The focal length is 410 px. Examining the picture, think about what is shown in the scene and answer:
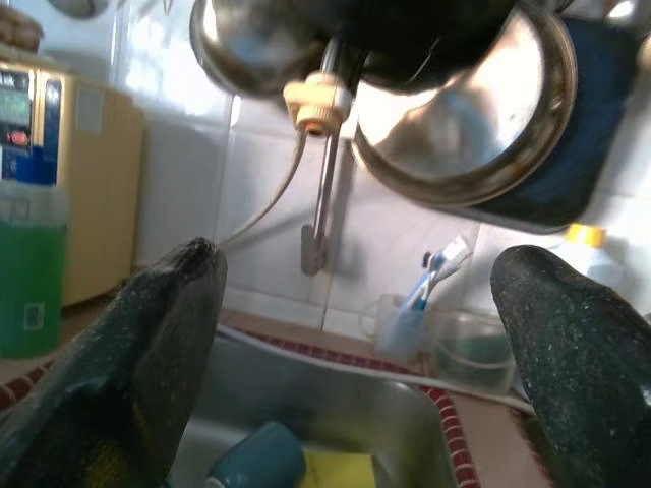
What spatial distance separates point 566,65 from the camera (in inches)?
18.00

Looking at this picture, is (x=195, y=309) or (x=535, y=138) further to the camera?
(x=535, y=138)

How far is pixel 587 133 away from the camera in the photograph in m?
0.483

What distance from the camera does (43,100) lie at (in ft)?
1.462

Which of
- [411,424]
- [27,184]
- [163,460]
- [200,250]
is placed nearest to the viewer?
[163,460]

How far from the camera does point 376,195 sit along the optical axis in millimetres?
581

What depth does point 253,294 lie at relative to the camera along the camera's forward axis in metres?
0.627

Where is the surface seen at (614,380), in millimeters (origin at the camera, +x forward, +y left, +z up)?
(62, -44, -22)

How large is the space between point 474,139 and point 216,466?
0.465 metres

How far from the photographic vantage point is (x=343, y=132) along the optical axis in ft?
1.854

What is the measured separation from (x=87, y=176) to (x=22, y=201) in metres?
0.112

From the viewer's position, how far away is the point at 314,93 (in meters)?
0.378

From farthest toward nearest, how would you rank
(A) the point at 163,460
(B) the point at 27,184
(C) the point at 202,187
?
(C) the point at 202,187
(B) the point at 27,184
(A) the point at 163,460

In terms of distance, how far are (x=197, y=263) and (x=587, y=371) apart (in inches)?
2.88

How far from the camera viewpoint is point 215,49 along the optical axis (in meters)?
0.477

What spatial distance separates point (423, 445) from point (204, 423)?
29.2cm

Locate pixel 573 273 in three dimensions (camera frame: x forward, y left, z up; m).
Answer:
(0.081, -0.049, -0.007)

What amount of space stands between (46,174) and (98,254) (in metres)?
0.160

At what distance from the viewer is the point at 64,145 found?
1.470 ft

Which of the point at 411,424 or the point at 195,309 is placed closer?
the point at 195,309

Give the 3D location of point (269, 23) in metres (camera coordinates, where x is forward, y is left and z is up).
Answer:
(0.456, 0.062, 0.240)

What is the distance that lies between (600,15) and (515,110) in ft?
0.538

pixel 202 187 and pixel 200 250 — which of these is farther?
pixel 202 187
